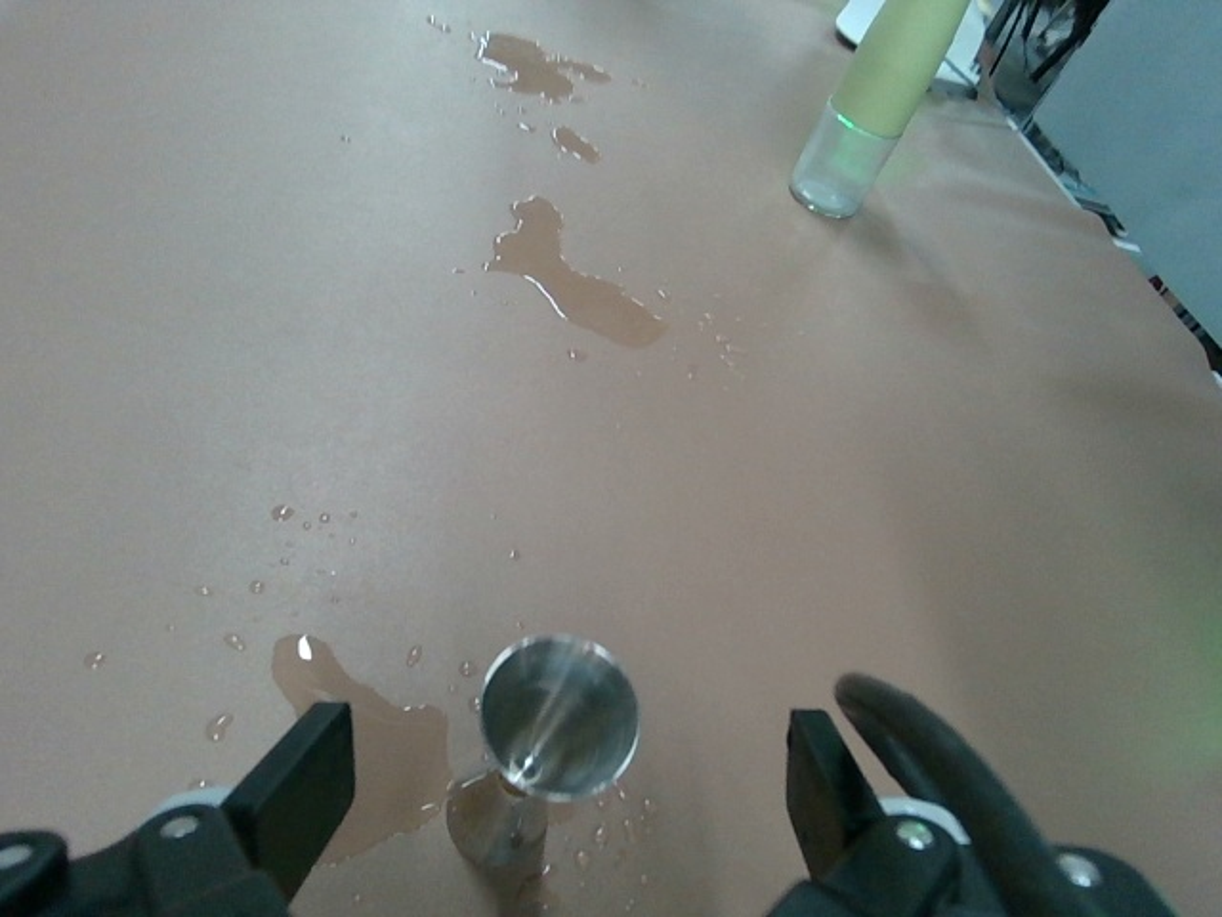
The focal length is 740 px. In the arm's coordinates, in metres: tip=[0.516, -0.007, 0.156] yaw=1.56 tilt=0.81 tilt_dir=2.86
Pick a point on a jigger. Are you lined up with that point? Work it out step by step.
Jigger: at (558, 702)
Going straight down, the gripper lands at: (484, 883)
Offset right in the image ≈ 0.009 m
Offset up in the image ≈ 0.034 m
Image right, in the arm's axes = (cos(yaw), sin(yaw)) = (cos(1.56), sin(1.56)) = (0.011, 1.000)
Image up, in the arm's axes = (-sin(yaw), cos(yaw)) = (-1.000, 0.011)
Move = offset right × image right + offset up × image up = 0.009 × (0.011, 1.000) + 0.034 × (-1.000, 0.011) = (-0.034, 0.009) m
New position = tip + move = (0.516, -0.007) + (-0.034, 0.009) = (0.482, 0.002) m
Length of the move = √((-0.034)² + 0.009²) = 0.035 m
Lined up (within 0.02 m)? 0.035 ≥ 0.02, so no
